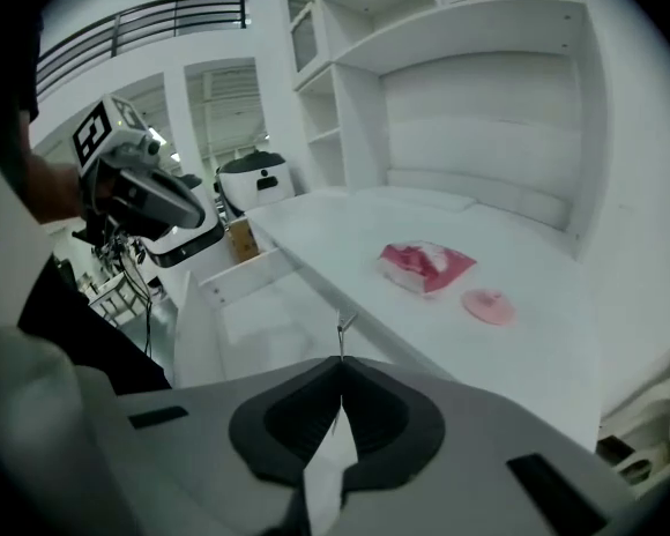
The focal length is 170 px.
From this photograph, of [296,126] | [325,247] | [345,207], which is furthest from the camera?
[296,126]

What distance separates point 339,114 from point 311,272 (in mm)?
599

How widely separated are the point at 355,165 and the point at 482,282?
0.613 metres

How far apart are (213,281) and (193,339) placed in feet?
0.599

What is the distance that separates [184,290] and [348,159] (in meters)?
0.643

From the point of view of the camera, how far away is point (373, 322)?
169 millimetres

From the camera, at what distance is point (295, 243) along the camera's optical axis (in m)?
0.334

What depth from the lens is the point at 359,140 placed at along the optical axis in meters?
0.580

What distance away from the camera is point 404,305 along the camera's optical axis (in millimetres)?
170

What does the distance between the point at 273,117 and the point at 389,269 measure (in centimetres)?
203.4

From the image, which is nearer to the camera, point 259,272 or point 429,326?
point 429,326

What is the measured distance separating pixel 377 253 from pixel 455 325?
15.2cm

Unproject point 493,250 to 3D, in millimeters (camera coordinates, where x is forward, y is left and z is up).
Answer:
(230, -267, 31)

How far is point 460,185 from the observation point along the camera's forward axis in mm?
486

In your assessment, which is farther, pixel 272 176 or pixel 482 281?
pixel 272 176

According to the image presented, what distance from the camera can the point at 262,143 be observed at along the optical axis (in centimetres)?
408.7

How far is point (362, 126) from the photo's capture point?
1.826 ft

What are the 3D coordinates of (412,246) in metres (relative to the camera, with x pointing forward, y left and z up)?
(0.188, -0.089, 0.025)

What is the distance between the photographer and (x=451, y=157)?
47.9 centimetres

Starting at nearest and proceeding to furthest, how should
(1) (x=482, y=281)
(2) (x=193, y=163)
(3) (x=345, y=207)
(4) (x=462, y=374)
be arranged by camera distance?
(4) (x=462, y=374) → (1) (x=482, y=281) → (3) (x=345, y=207) → (2) (x=193, y=163)

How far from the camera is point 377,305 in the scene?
0.176 m

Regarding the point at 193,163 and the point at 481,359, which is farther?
the point at 193,163

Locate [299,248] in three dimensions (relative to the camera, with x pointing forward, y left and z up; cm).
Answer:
(31.0, 6.3, 3.4)
